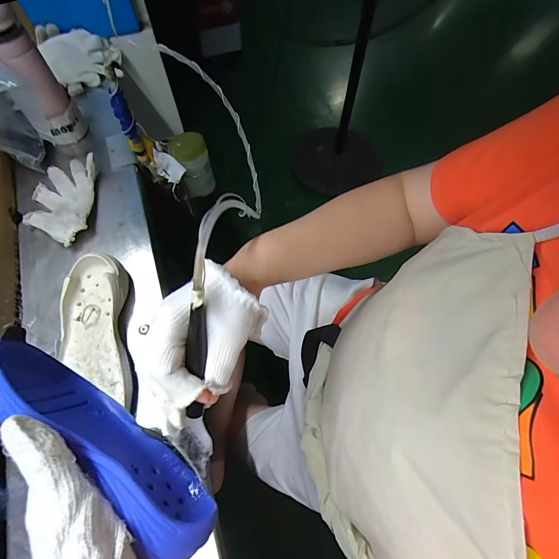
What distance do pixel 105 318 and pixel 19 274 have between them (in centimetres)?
18.1

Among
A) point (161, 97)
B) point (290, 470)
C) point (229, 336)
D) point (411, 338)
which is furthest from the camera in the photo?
point (161, 97)

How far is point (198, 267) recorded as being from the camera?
24.3 cm

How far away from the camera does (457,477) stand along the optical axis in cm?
17.1

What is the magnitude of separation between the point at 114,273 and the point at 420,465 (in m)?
0.463

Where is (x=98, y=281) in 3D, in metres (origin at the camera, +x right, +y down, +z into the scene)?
(-0.283, 0.003, 0.515)

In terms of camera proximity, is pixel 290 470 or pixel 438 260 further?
pixel 290 470

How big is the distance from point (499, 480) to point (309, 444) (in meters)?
0.280

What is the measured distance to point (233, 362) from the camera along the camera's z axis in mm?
264

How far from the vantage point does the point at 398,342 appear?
23.7cm

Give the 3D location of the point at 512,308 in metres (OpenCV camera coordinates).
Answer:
(0.129, 0.016, 0.182)

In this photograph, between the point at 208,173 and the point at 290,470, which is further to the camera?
the point at 208,173

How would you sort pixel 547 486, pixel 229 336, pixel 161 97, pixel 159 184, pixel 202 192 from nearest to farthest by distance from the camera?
pixel 547 486 → pixel 229 336 → pixel 159 184 → pixel 202 192 → pixel 161 97

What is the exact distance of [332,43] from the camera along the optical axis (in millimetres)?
1137

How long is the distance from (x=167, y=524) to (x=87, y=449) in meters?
0.075

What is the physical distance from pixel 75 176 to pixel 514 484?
28.58 inches

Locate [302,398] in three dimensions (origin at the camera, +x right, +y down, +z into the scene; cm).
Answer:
(3.4, 17.9, 49.8)

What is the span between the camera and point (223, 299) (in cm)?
25.6

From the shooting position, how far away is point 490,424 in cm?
16.6

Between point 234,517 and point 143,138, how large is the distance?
3.525ft

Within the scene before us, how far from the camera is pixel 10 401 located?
8.98 inches

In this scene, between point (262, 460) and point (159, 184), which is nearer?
point (262, 460)

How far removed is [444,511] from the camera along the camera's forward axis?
176 mm
